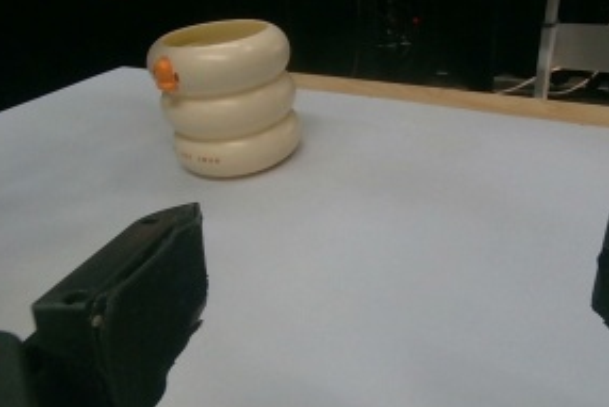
Prompt: To grasp the cream holder at (216, 62), what opening width is needed? Use cm. Reply in plain English.
Response: Around 9.7 centimeters, I'd say.

Prompt: How far into the scene is the cream holder at (216, 62), counting from the camera? Use cm. Reply in plain English.
Response: It's 30.2 centimeters away.

